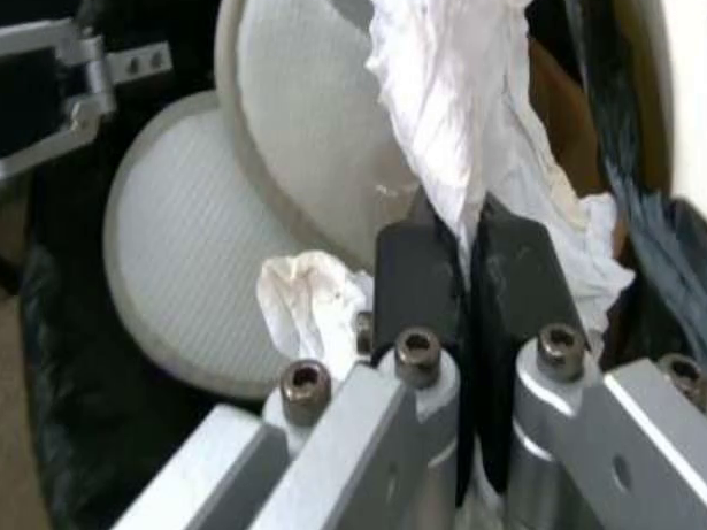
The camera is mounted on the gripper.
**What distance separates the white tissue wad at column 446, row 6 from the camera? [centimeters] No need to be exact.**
11 centimeters

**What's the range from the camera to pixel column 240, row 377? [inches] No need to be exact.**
11 inches

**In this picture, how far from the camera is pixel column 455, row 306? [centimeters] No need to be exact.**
10 centimeters

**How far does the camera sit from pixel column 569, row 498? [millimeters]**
91 millimeters

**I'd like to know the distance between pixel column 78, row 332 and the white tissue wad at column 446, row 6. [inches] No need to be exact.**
8 inches

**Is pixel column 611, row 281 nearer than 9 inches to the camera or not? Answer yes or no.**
yes

